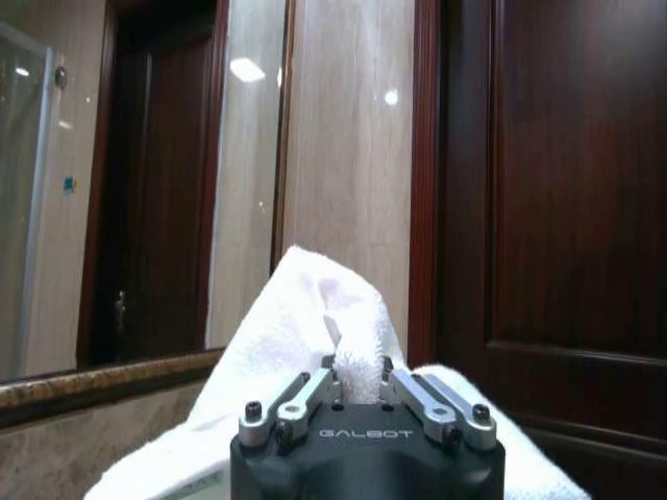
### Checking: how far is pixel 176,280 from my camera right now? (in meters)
1.354

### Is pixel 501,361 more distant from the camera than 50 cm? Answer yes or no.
yes

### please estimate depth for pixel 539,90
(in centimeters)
93.7

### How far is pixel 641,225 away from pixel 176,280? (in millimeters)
1478

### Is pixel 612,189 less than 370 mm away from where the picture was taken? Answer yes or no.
no

